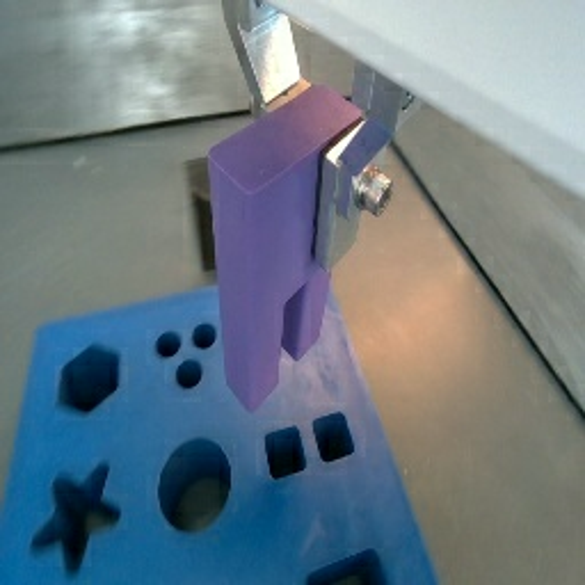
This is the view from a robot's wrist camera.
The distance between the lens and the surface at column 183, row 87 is 51.4cm.
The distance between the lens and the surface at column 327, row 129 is 12.0cm.
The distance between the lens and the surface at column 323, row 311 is 18.3cm.
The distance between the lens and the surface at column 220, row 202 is 11.6cm.
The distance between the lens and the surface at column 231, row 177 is 10.7cm.
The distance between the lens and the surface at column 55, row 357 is 25.5cm.
